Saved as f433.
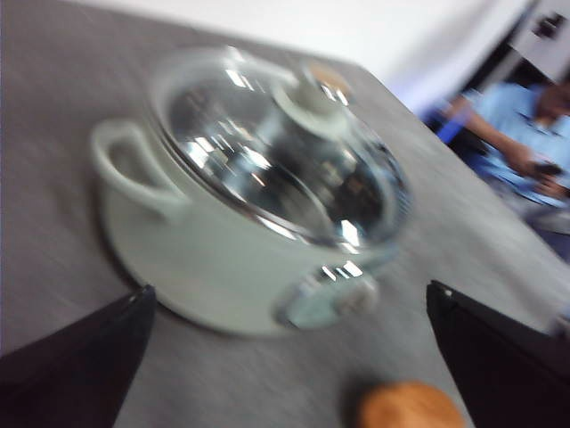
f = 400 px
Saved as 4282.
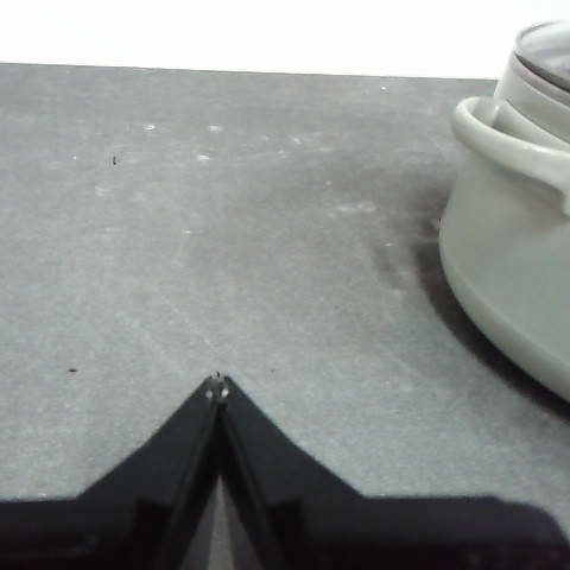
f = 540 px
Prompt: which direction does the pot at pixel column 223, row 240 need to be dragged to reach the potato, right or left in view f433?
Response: right

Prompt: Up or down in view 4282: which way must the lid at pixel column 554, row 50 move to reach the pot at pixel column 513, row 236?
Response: down

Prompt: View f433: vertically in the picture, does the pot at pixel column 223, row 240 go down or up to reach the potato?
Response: down

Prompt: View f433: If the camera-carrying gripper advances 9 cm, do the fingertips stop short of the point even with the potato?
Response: yes

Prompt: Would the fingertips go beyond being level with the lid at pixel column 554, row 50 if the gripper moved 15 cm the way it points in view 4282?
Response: no

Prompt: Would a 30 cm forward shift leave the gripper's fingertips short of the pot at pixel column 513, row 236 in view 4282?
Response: no

